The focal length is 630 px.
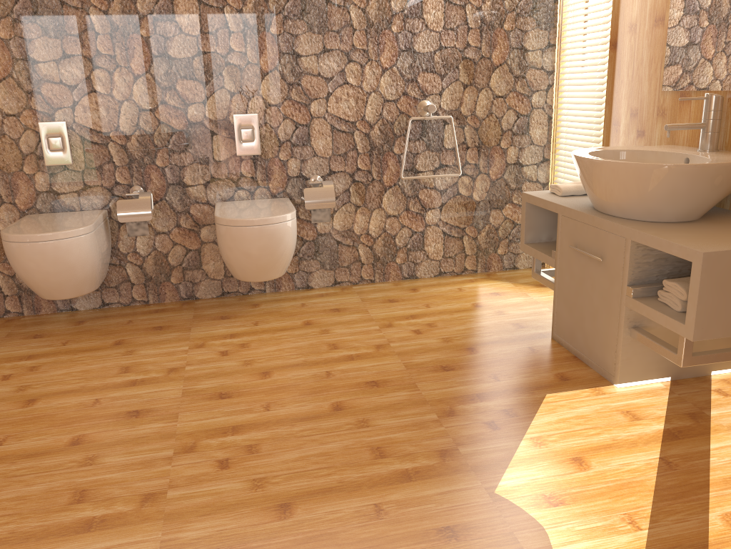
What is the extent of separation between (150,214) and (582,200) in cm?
194

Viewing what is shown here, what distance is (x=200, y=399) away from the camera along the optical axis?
224 centimetres

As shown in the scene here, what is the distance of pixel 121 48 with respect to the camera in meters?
2.90

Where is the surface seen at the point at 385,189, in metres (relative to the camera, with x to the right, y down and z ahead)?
(0.10, -0.45, 3.35)

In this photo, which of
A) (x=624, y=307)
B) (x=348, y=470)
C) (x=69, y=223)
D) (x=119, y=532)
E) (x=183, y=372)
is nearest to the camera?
(x=119, y=532)

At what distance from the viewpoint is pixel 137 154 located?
3042 mm

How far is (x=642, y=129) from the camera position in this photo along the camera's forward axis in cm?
274

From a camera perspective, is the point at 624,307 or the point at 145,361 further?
the point at 145,361

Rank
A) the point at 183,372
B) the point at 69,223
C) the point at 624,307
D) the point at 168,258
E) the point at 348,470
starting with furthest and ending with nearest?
1. the point at 168,258
2. the point at 69,223
3. the point at 183,372
4. the point at 624,307
5. the point at 348,470

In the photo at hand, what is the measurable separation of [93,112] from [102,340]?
1062 mm

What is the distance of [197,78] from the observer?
3007 millimetres

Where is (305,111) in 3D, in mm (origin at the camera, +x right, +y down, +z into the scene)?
(-300, -812, 3151)

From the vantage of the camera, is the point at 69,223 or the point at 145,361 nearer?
the point at 145,361

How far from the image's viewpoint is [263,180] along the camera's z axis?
3199 mm

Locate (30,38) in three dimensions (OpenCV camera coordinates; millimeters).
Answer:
(-1492, -1047, 2819)

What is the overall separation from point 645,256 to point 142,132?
2281 mm

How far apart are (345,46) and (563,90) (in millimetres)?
1181

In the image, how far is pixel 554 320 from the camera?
8.63 feet

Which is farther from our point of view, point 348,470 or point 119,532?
point 348,470

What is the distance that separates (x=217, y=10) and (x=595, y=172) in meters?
1.88

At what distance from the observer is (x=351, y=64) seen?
3.14 metres

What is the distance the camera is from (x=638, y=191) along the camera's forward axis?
6.85ft

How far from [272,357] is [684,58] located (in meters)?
1.99
